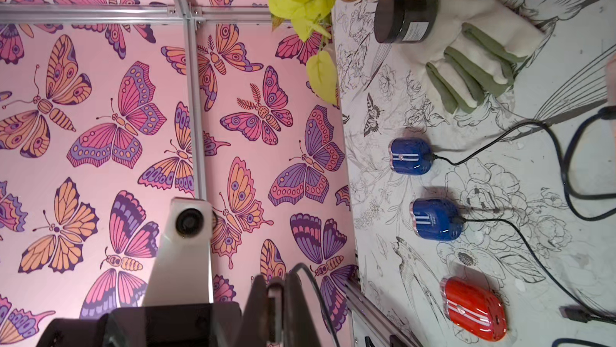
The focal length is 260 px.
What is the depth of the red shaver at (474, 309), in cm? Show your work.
Actual size ≈ 5.3 cm
Opposite edges: (466, 330), (483, 288)
Apparent size = √((483 − 466)² + (330 − 288)²) = 45 px
Distance = focal length × actual size ÷ apparent size = 260 × 5.3 ÷ 45 = 30.6 cm
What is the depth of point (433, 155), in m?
0.39
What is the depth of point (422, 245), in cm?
43.1
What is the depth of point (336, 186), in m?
0.77
